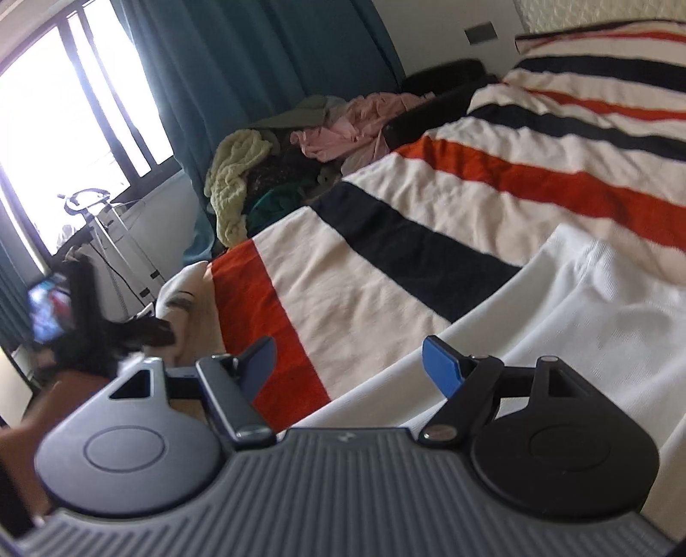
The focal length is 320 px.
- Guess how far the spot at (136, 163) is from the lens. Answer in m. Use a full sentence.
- Measured from the camera, the spot at (136, 163) is 1.324 metres away.
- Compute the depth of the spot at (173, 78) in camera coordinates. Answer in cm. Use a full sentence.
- The depth of the spot at (173, 78) is 111.0 centimetres.
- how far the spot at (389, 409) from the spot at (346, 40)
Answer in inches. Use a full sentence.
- The distance of the spot at (389, 409) from the spot at (346, 40) is about 67.6 inches.
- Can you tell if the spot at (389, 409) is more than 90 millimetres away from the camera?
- yes
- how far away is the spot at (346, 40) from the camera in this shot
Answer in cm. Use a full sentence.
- From the viewpoint of this photo, the spot at (346, 40) is 134.8 centimetres away.
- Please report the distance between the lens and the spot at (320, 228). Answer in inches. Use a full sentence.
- The distance between the lens and the spot at (320, 228) is 18.9 inches.
